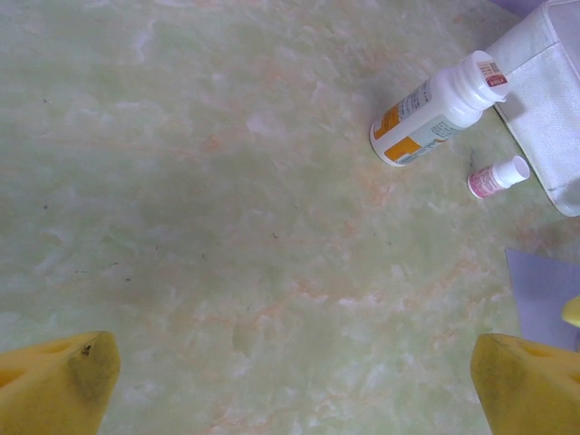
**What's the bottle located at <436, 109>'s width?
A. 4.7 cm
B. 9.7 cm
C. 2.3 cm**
A

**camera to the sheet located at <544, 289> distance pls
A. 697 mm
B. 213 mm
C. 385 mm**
C

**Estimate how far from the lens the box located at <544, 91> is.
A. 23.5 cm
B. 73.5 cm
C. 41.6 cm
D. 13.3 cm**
C

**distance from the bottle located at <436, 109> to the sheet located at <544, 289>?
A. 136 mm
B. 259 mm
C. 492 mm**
B

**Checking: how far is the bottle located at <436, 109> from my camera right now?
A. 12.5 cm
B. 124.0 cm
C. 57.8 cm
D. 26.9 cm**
D

